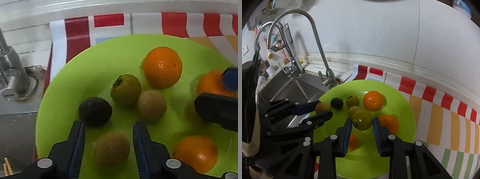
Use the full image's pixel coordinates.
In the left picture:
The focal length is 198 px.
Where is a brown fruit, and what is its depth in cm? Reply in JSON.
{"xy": [151, 105], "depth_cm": 16.0}
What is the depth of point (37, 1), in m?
0.245
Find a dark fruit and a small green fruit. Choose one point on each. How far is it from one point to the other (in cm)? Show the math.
Dark fruit: at (95, 112), depth ~ 15.6 cm
Small green fruit: at (126, 89), depth ~ 17.0 cm
Gap across the image ~ 3.1 cm
Depth gap = 17.0 - 15.6 = 1.4 cm
Distance = sqrt(gap across the image**2 + depth gap**2) = sqrt(3.1**2 + 1.4**2) = 3.4 cm
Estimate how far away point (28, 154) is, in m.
0.176
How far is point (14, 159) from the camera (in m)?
0.171
